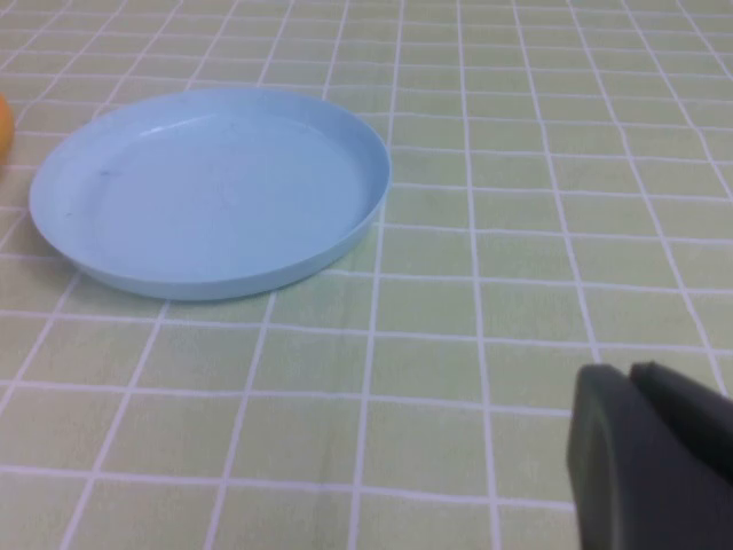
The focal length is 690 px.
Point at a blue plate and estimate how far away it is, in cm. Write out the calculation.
Location: (212, 189)
Edges: (28, 199), (386, 190)
Size in pixels = sqrt((386 - 28)^2 + (199 - 190)^2) = 358 px
True size: about 17.9 cm
Distance from the camera = focal length * true size / size in pixels = 690 * 17.9 / 358 = 34.5 cm
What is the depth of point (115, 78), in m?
0.475
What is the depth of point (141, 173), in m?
0.387
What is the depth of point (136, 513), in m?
0.241
